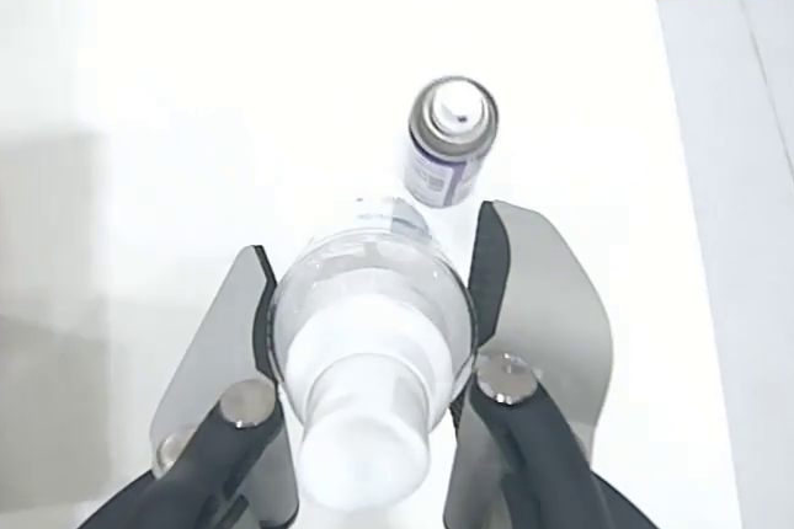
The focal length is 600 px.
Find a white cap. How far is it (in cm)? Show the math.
Position in the image: (366, 434)
Endpoints: (363, 354), (363, 508)
Span in pixels = 508 − 354 = 154 px
True span ≈ 1.9 cm
Distance from the camera = focal length × true span ÷ span in pixels = 600 × 1.9 ÷ 154 = 7.4 cm
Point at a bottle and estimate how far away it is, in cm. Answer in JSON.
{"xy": [371, 318], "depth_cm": 8.9}
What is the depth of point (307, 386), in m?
0.086
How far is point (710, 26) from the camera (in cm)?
104.9
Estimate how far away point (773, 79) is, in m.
1.023
